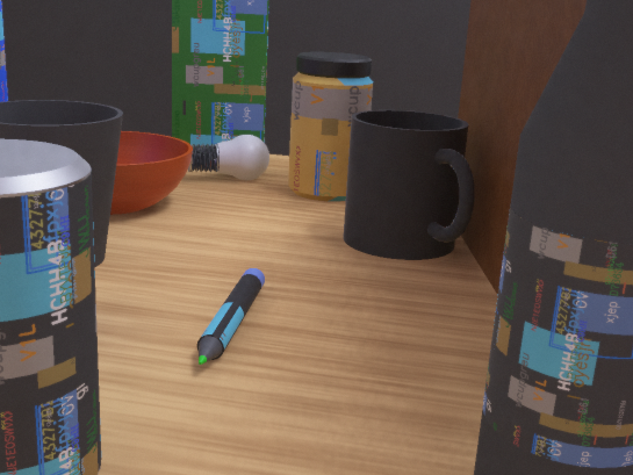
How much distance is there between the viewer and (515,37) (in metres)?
0.50

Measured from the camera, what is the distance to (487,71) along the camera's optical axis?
0.57 m

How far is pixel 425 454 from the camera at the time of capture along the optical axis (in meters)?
0.33

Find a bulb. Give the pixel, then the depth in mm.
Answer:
(232, 157), 729 mm

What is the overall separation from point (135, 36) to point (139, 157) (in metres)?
0.56

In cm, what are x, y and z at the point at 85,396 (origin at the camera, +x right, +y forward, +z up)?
(-8.0, 28.3, -5.5)

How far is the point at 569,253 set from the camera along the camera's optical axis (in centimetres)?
24.4

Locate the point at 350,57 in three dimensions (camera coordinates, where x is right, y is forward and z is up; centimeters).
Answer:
(2.8, 68.0, 14.9)

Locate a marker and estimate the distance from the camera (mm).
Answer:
[230,316], 425 mm

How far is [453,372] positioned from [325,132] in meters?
0.32

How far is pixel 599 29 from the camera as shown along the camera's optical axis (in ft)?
0.78

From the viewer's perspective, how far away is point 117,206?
1.994ft

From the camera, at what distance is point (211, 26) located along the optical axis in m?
0.76

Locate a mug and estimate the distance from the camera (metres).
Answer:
(407, 184), 0.548 metres

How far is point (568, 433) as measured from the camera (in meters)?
0.26
